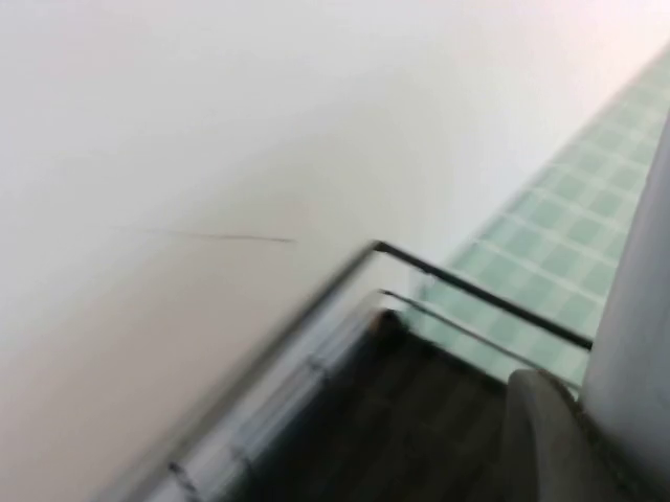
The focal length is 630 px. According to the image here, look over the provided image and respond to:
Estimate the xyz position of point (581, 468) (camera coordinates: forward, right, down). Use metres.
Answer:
(0.081, 0.031, 0.027)

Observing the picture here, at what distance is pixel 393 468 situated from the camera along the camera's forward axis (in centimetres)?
49.9

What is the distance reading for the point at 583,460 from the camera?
0.271 ft

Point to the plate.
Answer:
(639,303)

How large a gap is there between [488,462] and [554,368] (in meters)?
0.115

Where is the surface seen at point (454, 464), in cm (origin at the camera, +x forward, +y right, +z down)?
(49.8, 9.1, 16.2)

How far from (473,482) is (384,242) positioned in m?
0.197

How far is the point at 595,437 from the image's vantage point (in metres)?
0.090

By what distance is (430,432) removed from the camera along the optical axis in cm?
52.0

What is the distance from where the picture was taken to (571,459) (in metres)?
0.083

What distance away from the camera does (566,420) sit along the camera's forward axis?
0.093 m

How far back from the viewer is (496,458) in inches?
19.69

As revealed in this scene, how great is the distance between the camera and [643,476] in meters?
0.100

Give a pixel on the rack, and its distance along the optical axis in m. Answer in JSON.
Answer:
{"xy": [419, 419], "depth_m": 0.528}
